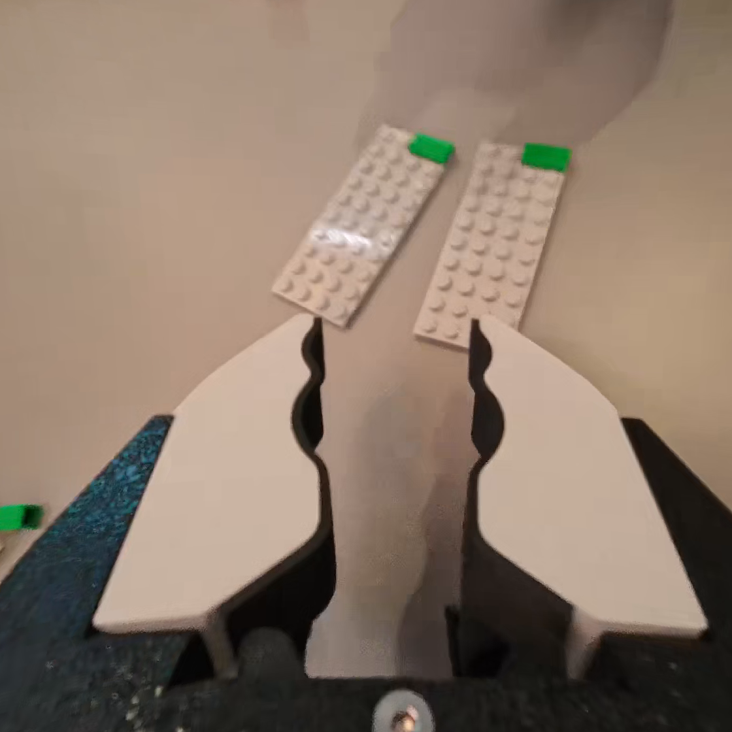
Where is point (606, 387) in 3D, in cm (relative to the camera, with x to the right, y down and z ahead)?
(7.5, 0.6, 15.7)

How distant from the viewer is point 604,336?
6.40 inches

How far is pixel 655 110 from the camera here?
0.603 ft

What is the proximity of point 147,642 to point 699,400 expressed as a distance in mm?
153

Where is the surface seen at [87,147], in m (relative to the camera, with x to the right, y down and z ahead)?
(-0.124, -0.100, 0.246)

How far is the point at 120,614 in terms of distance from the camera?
6.5 cm

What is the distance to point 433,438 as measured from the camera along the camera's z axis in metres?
0.17

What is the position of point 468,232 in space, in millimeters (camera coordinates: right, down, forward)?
(38, -48, 186)

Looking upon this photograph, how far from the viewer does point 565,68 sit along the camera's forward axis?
19.9 cm

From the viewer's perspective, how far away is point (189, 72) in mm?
247

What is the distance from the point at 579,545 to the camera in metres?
0.07

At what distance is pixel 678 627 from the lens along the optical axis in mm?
60

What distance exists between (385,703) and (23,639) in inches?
1.66

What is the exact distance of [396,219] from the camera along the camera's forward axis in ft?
0.63
